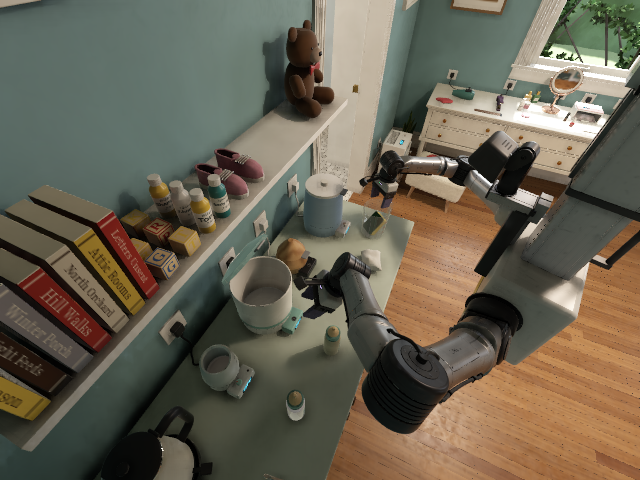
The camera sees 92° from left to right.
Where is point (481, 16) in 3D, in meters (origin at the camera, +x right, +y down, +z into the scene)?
(1.372, -1.898, 2.640)

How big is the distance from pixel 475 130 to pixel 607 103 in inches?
44.62

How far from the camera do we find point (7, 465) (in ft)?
1.979

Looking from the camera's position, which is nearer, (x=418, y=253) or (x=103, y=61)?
(x=103, y=61)

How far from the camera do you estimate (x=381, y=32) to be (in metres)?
2.050

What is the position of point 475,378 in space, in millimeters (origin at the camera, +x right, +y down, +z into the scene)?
(292, 260, 584)

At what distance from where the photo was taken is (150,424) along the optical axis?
89.0 centimetres

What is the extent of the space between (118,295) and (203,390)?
0.604 meters

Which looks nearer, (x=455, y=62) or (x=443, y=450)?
(x=443, y=450)

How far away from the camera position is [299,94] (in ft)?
3.195

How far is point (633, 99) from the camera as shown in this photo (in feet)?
1.664

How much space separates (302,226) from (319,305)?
0.724 m

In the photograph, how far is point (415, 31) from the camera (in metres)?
2.901

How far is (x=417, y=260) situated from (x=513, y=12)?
7.151 ft

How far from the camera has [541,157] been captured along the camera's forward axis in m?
2.663

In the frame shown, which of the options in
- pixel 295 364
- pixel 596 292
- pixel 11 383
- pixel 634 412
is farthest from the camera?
pixel 596 292

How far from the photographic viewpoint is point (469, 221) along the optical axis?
9.220ft

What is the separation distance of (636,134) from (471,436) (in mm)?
1713

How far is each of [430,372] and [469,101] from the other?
9.883 feet

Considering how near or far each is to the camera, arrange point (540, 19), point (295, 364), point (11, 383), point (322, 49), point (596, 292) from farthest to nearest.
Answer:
point (540, 19)
point (596, 292)
point (322, 49)
point (295, 364)
point (11, 383)

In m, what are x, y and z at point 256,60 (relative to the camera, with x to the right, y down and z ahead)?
(-0.185, -0.524, 0.908)

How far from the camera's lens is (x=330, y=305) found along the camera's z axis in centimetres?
77.4

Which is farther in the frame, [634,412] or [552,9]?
[552,9]
